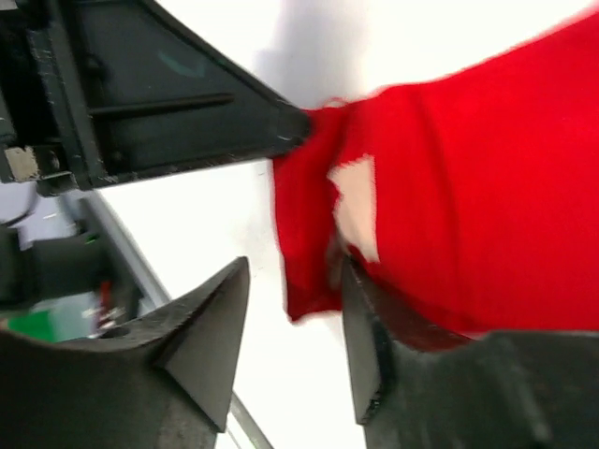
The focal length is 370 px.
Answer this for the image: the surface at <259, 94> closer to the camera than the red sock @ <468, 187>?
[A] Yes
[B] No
[B] No
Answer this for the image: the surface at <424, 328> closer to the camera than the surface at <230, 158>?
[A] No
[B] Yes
[B] Yes
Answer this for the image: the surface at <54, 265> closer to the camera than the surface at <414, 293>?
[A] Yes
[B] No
[B] No
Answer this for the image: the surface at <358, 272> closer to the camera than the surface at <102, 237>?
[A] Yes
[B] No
[A] Yes
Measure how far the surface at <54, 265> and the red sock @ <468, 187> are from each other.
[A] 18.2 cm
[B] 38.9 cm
[B] 38.9 cm
